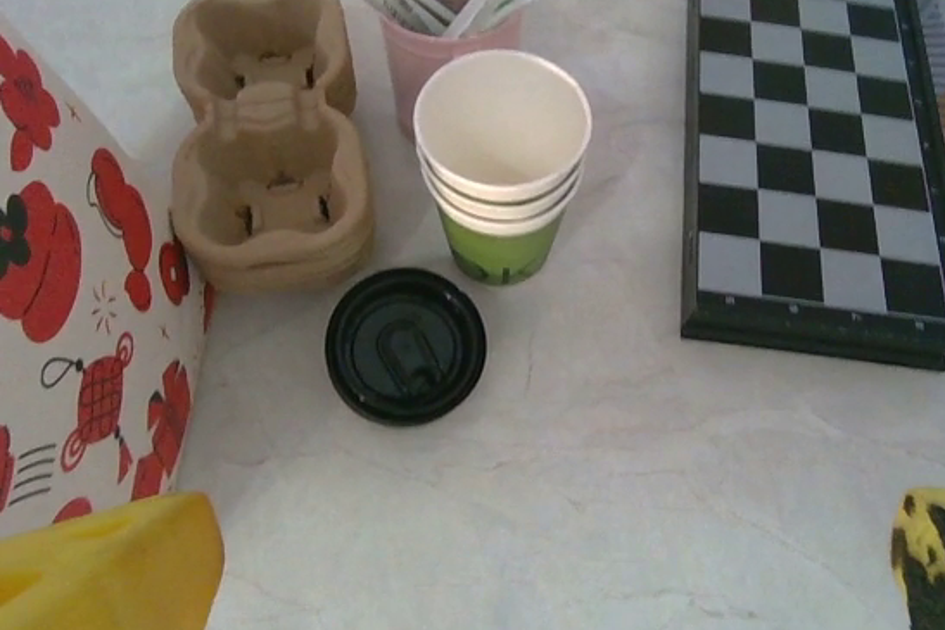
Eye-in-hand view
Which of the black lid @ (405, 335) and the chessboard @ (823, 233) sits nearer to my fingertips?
black lid
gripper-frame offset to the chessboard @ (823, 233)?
18.0 cm right / 10.3 cm down / 34.3 cm forward
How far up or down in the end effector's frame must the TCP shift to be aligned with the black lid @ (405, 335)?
14.1 cm down
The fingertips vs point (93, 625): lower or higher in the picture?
higher
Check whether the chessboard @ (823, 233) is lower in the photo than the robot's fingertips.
no
